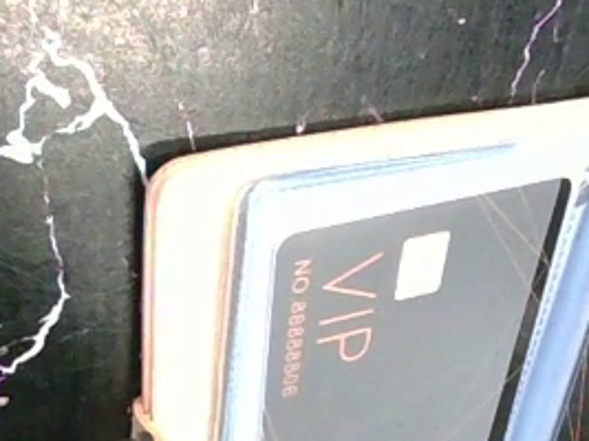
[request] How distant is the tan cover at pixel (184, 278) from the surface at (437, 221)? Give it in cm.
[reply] 4.1 cm
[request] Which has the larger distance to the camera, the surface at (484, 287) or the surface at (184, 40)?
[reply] The surface at (484, 287)
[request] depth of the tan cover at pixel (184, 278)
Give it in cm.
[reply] 14.0 cm
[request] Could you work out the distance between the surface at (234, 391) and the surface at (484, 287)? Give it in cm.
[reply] 4.6 cm
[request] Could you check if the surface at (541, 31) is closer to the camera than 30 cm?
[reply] Yes
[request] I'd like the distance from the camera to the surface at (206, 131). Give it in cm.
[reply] 13.5 cm
